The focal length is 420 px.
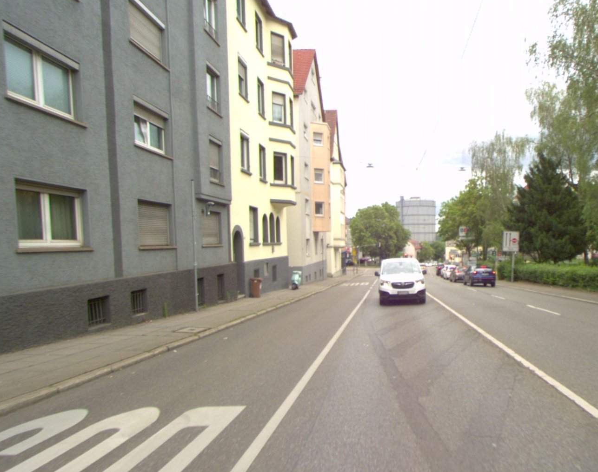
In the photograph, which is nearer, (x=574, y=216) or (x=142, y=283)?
(x=142, y=283)

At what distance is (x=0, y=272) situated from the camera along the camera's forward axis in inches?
324

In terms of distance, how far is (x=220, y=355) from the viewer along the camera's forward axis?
855 centimetres

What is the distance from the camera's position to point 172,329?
11.7 metres

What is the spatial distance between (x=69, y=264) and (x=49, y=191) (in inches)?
58.0

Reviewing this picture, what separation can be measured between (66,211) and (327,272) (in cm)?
3454

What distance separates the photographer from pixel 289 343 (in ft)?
30.7

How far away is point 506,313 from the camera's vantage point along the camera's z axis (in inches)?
464

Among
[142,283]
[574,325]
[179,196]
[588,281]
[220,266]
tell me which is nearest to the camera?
[574,325]

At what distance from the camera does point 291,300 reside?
64.9 ft

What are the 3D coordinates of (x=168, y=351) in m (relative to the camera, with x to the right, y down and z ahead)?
(-2.43, 2.28, 8.80)

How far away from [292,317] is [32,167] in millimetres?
7925

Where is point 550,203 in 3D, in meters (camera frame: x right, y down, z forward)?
(19.59, -2.66, 29.92)

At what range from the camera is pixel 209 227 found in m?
16.8

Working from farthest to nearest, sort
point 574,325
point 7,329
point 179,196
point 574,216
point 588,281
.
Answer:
point 574,216 > point 588,281 > point 179,196 > point 574,325 > point 7,329

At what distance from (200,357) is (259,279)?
38.4ft

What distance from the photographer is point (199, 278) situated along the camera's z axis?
15.3 m

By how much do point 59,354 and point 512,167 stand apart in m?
41.6

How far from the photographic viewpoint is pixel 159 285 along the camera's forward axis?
12.8 metres

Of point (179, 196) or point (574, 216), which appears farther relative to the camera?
point (574, 216)

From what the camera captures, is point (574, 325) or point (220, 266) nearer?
point (574, 325)

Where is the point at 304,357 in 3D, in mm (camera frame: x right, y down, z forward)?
(168, 2230, 7736)

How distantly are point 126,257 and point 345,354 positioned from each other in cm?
650
